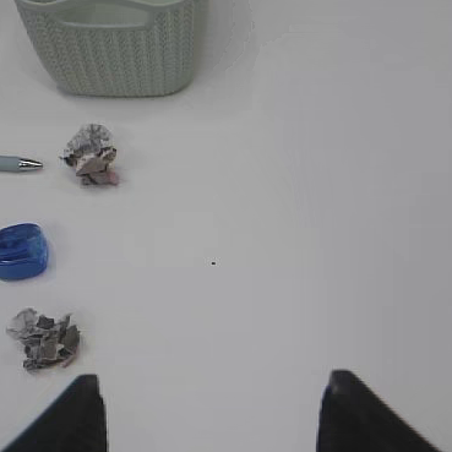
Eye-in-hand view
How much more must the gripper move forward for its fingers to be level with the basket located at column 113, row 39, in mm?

About 399 mm

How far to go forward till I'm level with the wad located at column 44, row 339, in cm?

About 21.2 cm

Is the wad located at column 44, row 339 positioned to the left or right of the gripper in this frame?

Left

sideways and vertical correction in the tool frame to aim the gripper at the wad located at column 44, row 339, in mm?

Left by 96 mm and down by 117 mm

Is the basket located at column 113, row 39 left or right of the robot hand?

Left

